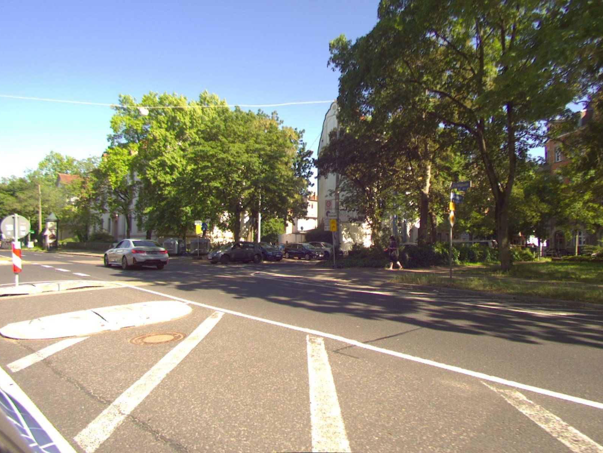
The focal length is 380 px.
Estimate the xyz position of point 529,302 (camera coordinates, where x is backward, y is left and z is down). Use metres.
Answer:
(-10.03, -6.21, 2.01)

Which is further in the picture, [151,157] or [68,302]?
[151,157]

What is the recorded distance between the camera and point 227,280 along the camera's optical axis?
14.5 metres

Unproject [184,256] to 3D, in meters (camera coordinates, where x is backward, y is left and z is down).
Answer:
(-34.54, 10.54, 2.64)

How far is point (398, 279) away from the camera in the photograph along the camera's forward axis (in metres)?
13.9

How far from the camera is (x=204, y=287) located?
12.1 m

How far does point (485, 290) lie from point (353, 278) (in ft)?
18.8

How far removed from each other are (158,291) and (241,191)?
22171 mm

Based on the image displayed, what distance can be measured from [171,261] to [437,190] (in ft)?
49.8

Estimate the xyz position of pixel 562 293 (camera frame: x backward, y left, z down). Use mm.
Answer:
(-9829, -7004, 1749)

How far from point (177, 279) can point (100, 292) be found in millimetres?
4042

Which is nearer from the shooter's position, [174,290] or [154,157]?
[174,290]

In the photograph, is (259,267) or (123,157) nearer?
(259,267)

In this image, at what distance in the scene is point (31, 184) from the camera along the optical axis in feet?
191

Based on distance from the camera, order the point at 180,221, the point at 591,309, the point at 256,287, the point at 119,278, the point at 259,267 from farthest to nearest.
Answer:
the point at 180,221 → the point at 259,267 → the point at 119,278 → the point at 256,287 → the point at 591,309

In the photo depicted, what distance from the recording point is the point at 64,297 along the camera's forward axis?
970cm

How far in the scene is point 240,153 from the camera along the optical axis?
25459mm

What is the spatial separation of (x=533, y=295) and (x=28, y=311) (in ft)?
40.5

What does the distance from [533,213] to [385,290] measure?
25.2 meters

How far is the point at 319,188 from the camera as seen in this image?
59732mm

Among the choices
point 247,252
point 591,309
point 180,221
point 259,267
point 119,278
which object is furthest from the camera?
point 180,221

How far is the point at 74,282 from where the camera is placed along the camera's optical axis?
1274cm

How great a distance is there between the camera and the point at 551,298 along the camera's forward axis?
388 inches
